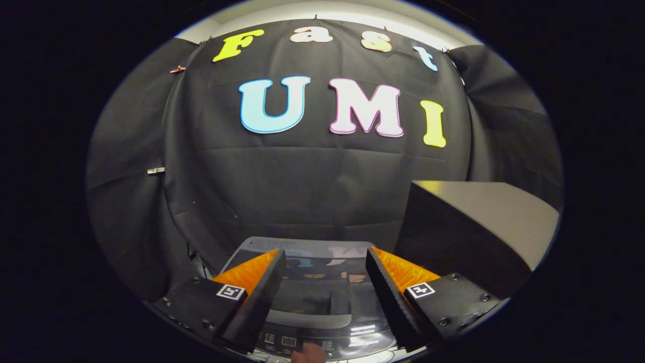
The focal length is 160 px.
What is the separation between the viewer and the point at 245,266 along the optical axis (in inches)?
4.11

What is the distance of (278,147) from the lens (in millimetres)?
636

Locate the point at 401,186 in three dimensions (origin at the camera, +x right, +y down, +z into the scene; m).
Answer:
(0.361, -0.012, 0.746)

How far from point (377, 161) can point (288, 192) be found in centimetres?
41.8

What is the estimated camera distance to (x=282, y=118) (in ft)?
1.994

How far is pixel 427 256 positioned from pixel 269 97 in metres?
0.801

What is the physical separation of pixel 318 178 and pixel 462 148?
863mm

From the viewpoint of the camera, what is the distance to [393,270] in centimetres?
10.0

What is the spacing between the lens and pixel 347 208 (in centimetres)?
73.9

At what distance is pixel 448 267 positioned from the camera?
15.0cm

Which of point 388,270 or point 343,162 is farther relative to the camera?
point 343,162

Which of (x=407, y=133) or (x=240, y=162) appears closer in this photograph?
(x=240, y=162)

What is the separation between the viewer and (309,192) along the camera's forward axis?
70.1cm

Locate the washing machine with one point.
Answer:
(322, 303)

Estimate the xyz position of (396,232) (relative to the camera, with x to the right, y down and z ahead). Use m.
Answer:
(0.374, 0.274, 0.807)

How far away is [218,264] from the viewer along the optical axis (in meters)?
0.744

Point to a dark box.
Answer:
(474,237)

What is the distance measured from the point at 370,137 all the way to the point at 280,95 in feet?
1.476

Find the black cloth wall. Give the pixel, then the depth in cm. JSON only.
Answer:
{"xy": [302, 191], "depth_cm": 69.5}

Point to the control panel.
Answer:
[298,342]

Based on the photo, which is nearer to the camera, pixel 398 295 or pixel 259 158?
pixel 398 295
